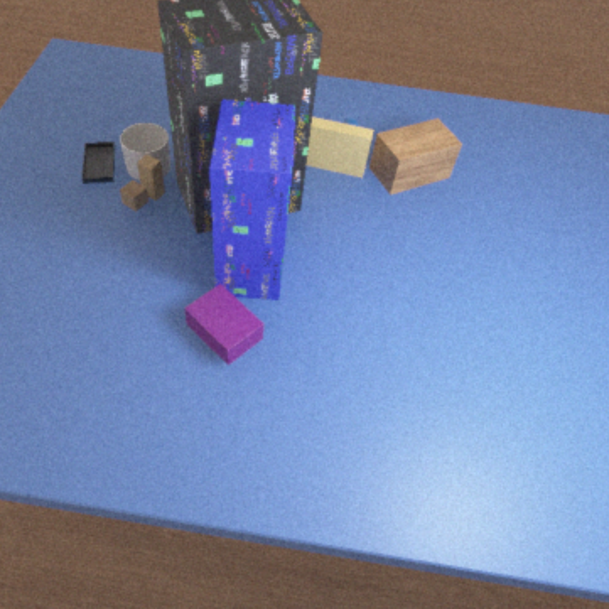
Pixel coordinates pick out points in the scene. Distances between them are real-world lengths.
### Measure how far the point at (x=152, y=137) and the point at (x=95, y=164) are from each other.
8.9 centimetres

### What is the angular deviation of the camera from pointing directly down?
36°

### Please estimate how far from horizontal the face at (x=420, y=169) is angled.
90°

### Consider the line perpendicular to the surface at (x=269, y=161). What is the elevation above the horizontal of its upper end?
90°

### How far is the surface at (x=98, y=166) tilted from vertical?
90°

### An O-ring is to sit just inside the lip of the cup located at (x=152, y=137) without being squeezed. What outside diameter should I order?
6.0 centimetres

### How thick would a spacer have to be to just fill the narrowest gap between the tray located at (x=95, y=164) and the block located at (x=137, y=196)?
3.8 centimetres

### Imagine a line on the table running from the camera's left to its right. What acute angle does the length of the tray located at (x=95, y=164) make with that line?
81°

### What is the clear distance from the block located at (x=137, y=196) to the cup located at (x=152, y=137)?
2.4 centimetres

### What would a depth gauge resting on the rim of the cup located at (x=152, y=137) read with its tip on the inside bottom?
4.7 centimetres

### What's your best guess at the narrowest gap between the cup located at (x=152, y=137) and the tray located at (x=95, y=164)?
1.7 centimetres

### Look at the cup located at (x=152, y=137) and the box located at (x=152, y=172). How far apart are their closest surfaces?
0.9 centimetres

